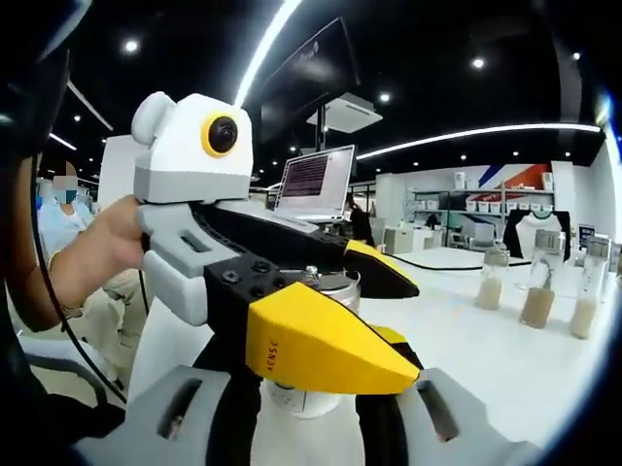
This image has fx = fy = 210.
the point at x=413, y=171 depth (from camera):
500.9 cm
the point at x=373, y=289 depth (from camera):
10.7 cm
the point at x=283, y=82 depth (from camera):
72.1 cm
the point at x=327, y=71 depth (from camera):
50.9 cm
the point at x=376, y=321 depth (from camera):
21.5 cm
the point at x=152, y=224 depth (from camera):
6.9 cm
